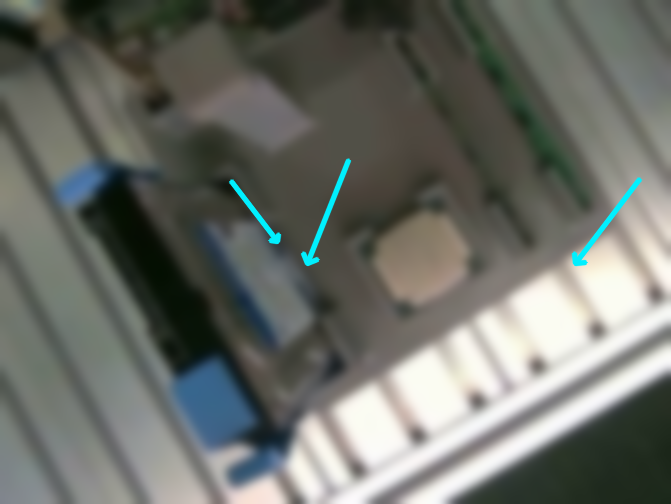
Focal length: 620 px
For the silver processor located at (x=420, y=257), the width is 4.9 centimeters.
